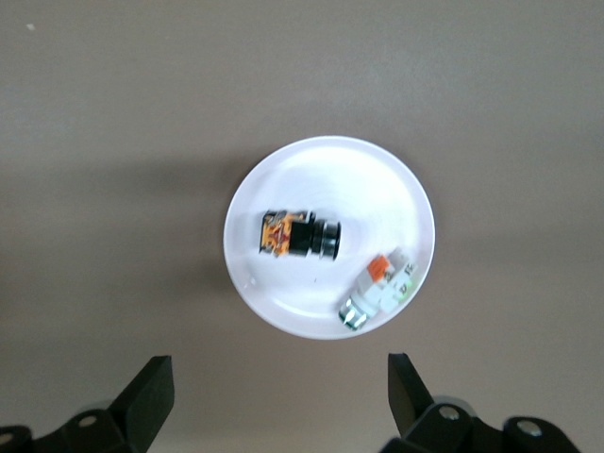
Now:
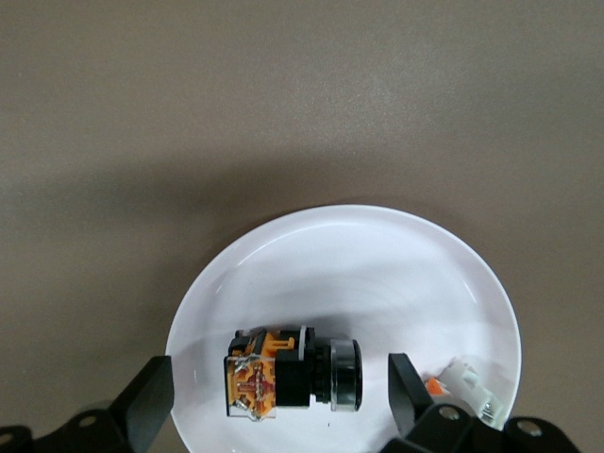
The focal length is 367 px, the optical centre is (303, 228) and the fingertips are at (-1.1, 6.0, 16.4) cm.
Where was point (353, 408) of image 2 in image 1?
[331, 258]
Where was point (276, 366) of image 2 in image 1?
[292, 225]
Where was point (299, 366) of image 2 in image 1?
[306, 226]
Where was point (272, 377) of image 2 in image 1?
[288, 231]
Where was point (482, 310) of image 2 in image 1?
[417, 217]
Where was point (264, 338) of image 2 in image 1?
[286, 214]
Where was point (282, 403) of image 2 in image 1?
[293, 247]
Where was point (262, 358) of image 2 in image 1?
[285, 219]
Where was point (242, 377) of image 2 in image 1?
[271, 230]
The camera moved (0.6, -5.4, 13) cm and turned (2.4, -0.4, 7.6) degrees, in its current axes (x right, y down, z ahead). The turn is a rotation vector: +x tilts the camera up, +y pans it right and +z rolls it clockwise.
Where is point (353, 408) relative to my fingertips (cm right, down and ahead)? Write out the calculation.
Same point in image 1: (331, 258)
Lens distortion: small
With the camera's turn undone = (331, 258) rotated by (-2.4, 0.4, -7.6) degrees = (338, 269)
Parallax in y = 269 - 408 = -139 px
Pixels from centre = 269 - 228 = 41 px
Depth = (focal length × move down - pixels from centre × move ahead) / parallax = (367 × (-5.4) - 41 × 13) / (-139) = (-1981.8 - 533) / (-139) = -2514.8 / (-139) = 18.1 cm
Right of the camera = (x - centre x) × depth / focal length = (353 - 303) × 18.1 / 367 = 2.5 cm
Down from the camera = (y - centre y) × depth / focal length = (408 - 228) × 18.1 / 367 = 8.9 cm
Offset = (right, down, depth) - fingertips = (2.5, 8.9, 18.1) - (-1.1, 6.0, 16.4) = (3.6, 2.9, 1.7) cm
Is that point where the fingertips would close? no
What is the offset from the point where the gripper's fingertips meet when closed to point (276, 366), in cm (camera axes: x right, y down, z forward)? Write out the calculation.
Same point in image 1: (292, 225)
Lens distortion: small
With the camera's turn undone = (292, 225) rotated by (-2.4, 0.4, -7.6) degrees = (295, 242)
Parallax in y = 242 - 366 = -124 px
Pixels from centre = 242 - 228 = 14 px
Depth = (focal length × move down - pixels from centre × move ahead) / parallax = (367 × (-5.4) - 14 × 13) / (-124) = (-1981.8 - 182) / (-124) = -2163.8 / (-124) = 17.5 cm
Right of the camera = (x - centre x) × depth / focal length = (276 - 303) × 17.5 / 367 = -1.3 cm
Down from the camera = (y - centre y) × depth / focal length = (366 - 228) × 17.5 / 367 = 6.6 cm
Offset = (right, down, depth) - fingertips = (-1.3, 6.6, 17.5) - (-1.1, 6.0, 16.4) = (-0.2, 0.6, 1.1) cm
Is that point where the fingertips would close? maybe
